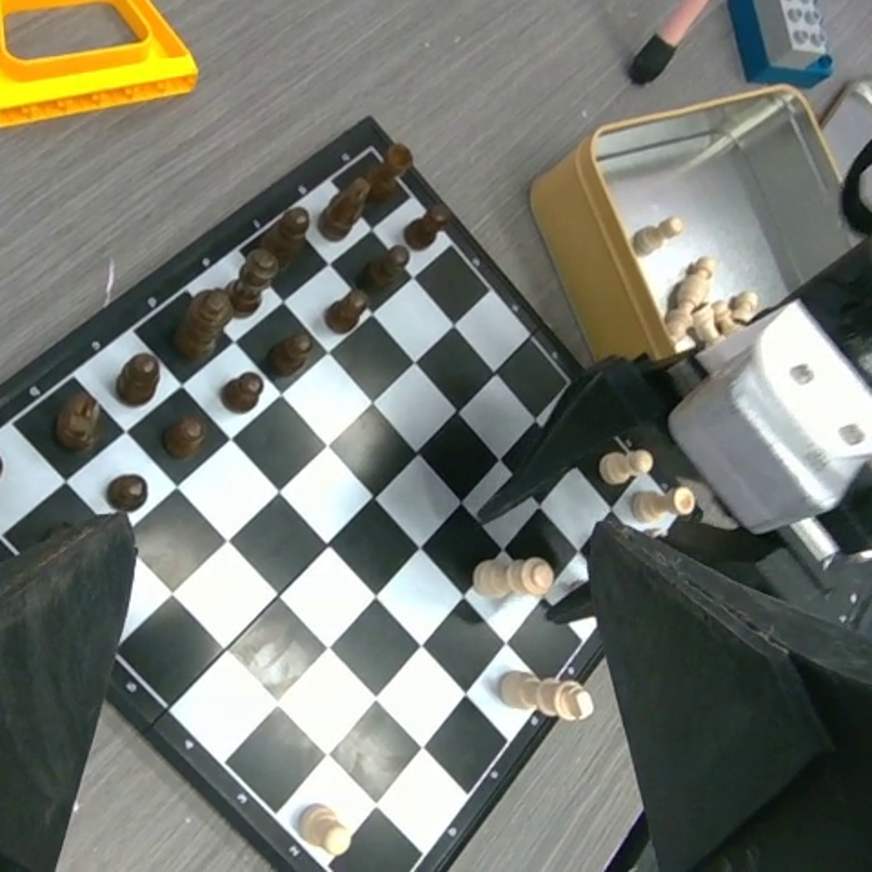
**how far till the fingertips are even with the board at [317, 658]
(Unit: centimeters)**
6.5

**What's the lateral misalignment of the board at [317, 658] relative to the jaws in centimeters?**
left by 2.1

